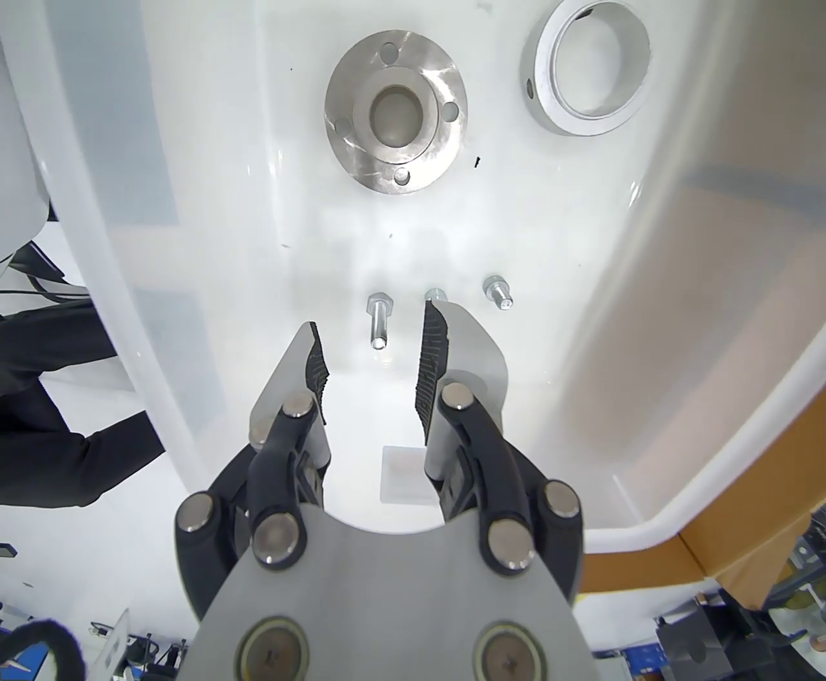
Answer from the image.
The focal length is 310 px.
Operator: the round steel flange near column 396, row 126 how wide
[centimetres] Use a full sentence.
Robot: The span of the round steel flange near column 396, row 126 from edge to edge is 6 centimetres.
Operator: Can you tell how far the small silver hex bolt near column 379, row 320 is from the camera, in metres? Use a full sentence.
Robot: Measured from the camera, the small silver hex bolt near column 379, row 320 is 0.16 metres away.
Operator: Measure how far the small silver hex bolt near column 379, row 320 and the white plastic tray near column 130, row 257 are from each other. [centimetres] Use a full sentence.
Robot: distance from the small silver hex bolt near column 379, row 320 to the white plastic tray near column 130, row 257 is roughly 11 centimetres
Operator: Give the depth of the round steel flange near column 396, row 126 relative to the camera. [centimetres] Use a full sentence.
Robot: The round steel flange near column 396, row 126 is at a depth of 11 centimetres.
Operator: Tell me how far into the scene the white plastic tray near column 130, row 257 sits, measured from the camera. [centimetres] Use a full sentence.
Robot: Measured from the camera, the white plastic tray near column 130, row 257 is 7 centimetres away.
